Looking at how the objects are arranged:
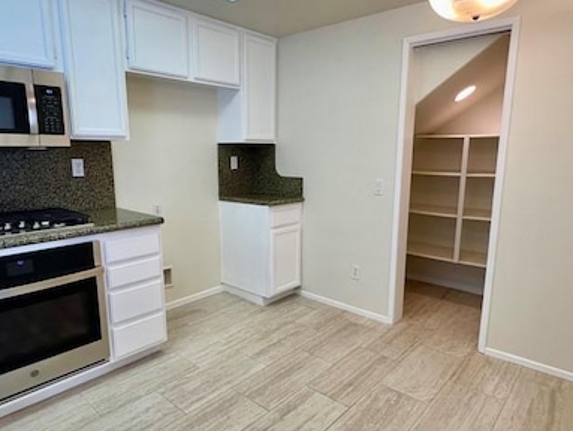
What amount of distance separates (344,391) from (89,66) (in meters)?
2.45

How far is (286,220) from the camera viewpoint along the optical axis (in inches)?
132

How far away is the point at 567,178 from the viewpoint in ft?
7.15

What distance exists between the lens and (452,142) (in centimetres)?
369

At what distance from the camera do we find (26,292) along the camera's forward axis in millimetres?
1862

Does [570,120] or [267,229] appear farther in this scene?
[267,229]

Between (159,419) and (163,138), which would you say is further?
(163,138)

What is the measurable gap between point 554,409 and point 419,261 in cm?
211

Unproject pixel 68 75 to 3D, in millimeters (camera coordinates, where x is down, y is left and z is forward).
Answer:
(-802, 1262, 2161)

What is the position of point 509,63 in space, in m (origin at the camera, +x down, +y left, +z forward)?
(-0.91, -1.34, 2.30)

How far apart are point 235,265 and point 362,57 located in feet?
6.88

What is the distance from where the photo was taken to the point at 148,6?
8.08 ft

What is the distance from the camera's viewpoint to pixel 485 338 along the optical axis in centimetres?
258

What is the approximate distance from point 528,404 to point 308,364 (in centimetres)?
126

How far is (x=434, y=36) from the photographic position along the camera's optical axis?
254 centimetres

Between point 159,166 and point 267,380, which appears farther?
point 159,166

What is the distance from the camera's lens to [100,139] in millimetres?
2382

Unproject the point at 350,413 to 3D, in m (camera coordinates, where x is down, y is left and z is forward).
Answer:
(1.07, -0.34, 2.00)

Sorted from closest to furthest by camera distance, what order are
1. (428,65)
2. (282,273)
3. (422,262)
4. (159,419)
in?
(159,419), (428,65), (282,273), (422,262)

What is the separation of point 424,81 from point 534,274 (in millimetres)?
1552

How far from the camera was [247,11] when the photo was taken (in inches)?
106

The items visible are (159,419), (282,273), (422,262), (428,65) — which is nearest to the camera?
(159,419)

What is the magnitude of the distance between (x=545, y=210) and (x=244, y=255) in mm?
2305
